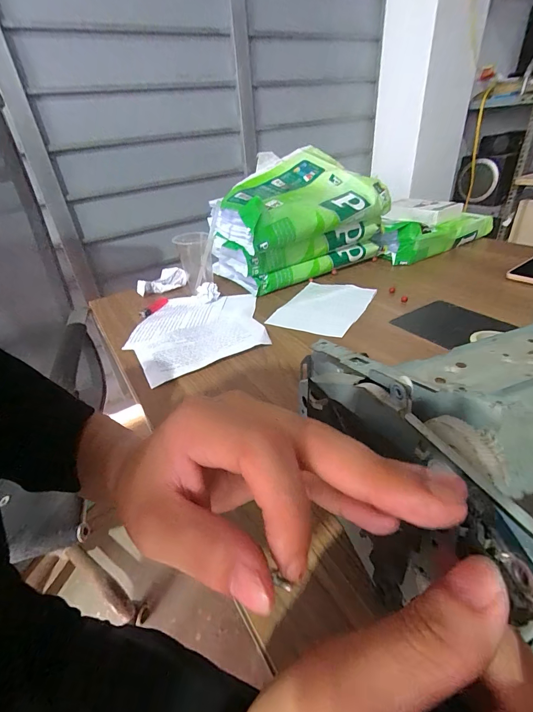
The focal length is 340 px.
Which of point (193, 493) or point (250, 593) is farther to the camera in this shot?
point (193, 493)

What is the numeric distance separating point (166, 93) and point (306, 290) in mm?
923

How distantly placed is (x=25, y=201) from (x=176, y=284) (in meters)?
0.343

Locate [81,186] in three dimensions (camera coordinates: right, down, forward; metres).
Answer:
(-0.619, -0.566, 1.147)

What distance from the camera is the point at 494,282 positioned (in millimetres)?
684

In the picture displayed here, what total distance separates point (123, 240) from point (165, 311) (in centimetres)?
70.7

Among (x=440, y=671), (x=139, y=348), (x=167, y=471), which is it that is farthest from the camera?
(x=139, y=348)

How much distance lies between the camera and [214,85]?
3.704 ft

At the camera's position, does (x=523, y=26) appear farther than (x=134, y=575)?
Yes

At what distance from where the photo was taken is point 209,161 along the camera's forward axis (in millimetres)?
1273

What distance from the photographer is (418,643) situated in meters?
0.095

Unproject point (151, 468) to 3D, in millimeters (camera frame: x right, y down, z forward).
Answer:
(-48, 47, 141)

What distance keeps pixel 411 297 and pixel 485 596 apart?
2.027 feet

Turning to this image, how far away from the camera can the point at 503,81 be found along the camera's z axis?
166.6cm

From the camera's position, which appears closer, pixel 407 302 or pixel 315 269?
pixel 407 302

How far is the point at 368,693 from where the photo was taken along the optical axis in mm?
92

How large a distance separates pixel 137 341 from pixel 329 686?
1.860ft

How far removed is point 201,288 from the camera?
2.303 feet

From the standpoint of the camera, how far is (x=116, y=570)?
960 millimetres

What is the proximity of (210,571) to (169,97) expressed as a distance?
1.428m

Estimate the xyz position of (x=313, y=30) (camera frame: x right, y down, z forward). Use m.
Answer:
(0.177, -1.224, 1.315)

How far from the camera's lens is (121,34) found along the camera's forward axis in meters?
1.025

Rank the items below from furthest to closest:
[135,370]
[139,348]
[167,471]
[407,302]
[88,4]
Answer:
[88,4], [407,302], [139,348], [135,370], [167,471]
